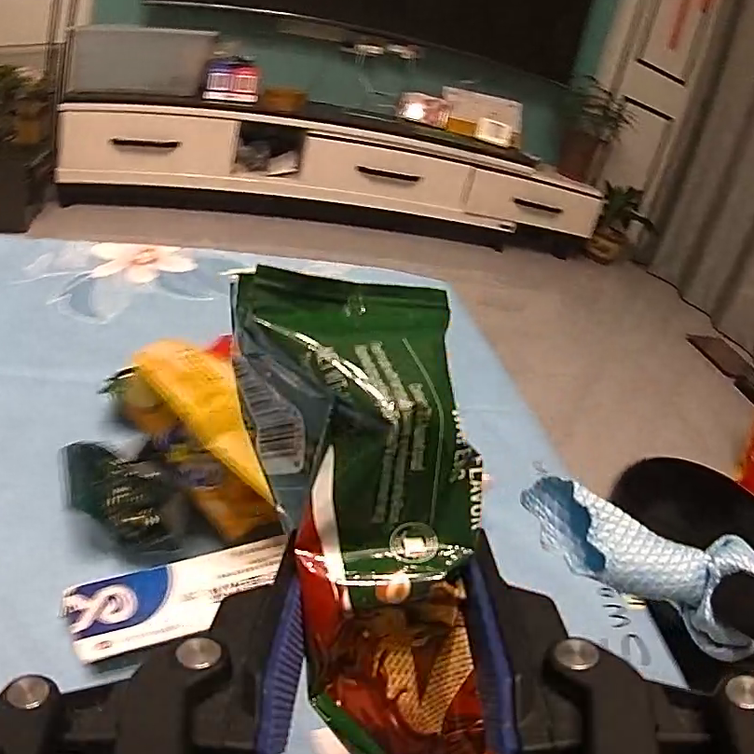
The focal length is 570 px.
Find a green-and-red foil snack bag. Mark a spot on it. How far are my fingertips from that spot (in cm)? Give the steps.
Where the fingertips would meet: pixel (382, 553), depth ≈ 13.1 cm
Green-and-red foil snack bag: pixel (342, 371), depth ≈ 10.4 cm
Forward = object depth - fingertip depth = 10.4 - 13.1 = -2.7 cm
Right of the fingertips ≈ -0.7 cm
Down from the fingertips ≈ -4.1 cm
Distance = sqrt(forward^2 + right^2 + down^2) = sqrt((-2.7)^2 + (-0.7)^2 + (-4.1)^2) = 5.0 cm
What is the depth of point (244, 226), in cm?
179.6
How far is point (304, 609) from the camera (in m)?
0.103
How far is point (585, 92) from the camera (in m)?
2.044
